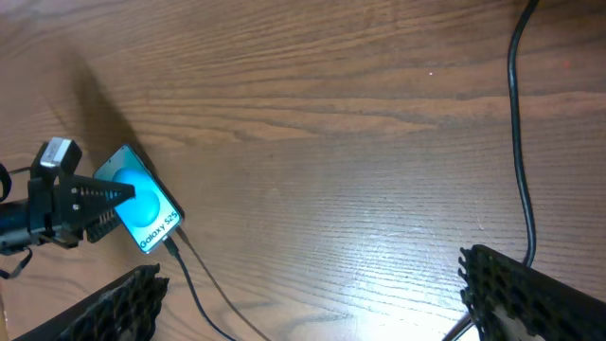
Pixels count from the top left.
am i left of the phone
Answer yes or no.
no
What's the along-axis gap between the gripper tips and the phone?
I'd say 259 mm.
